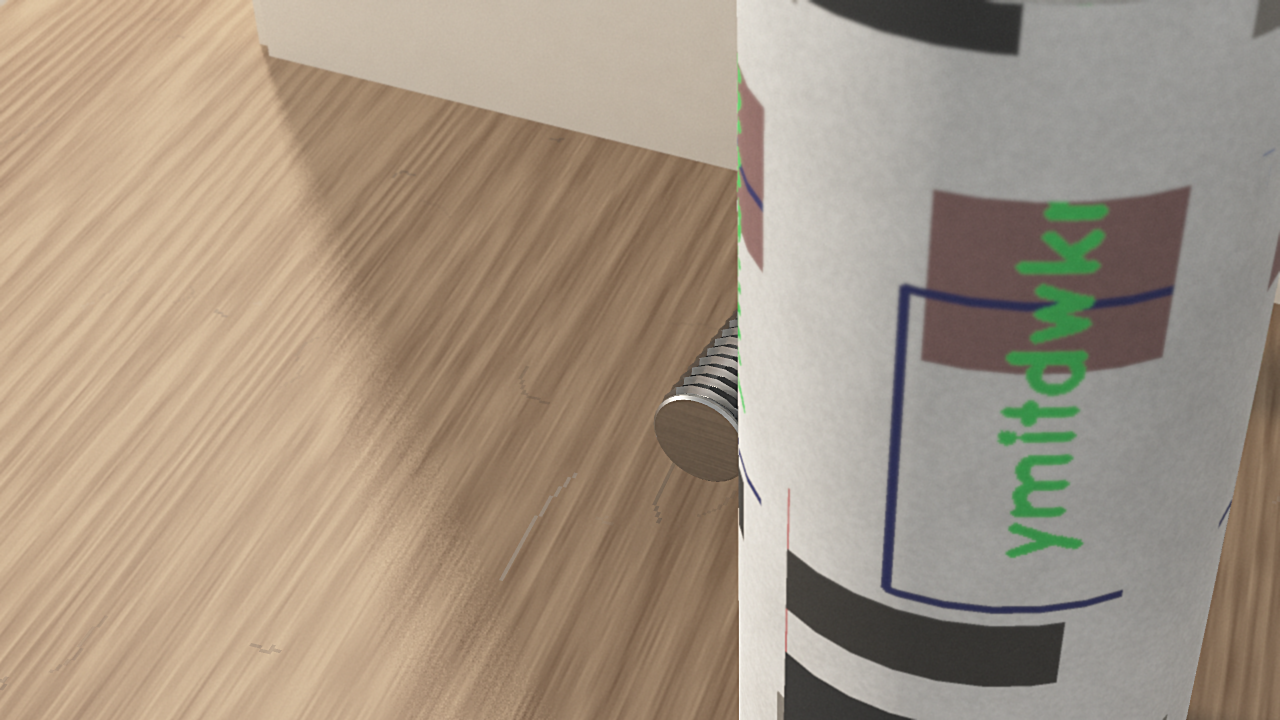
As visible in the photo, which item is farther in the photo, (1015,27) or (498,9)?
(498,9)

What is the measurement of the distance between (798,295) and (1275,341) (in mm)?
171

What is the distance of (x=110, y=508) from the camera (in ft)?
0.98

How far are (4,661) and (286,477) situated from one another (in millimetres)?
52

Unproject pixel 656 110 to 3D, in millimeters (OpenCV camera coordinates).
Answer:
(3, -48, 371)

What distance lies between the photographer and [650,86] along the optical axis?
14.49 inches

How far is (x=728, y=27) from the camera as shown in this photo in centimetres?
35.2

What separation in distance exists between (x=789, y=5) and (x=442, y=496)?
0.501ft

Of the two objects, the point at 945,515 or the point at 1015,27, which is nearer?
the point at 1015,27

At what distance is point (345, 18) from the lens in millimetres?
395

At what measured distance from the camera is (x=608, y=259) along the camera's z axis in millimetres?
348

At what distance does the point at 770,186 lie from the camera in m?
0.17

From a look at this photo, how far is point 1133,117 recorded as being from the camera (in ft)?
0.50

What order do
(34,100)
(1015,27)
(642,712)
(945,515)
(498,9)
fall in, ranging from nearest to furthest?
(1015,27) → (945,515) → (642,712) → (498,9) → (34,100)

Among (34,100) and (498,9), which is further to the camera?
(34,100)

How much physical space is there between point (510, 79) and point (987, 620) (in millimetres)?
220

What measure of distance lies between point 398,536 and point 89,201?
0.387 feet

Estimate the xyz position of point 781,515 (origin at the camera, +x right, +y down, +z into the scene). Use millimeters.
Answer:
(14, 16, 197)

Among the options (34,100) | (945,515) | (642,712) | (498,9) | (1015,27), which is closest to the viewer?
(1015,27)

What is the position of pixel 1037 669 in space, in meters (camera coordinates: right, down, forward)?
(0.040, 0.031, 0.193)

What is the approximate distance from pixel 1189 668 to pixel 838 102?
85 mm

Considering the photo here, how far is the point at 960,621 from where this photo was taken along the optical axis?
7.45 inches

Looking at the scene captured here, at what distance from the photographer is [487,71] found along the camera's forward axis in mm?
385
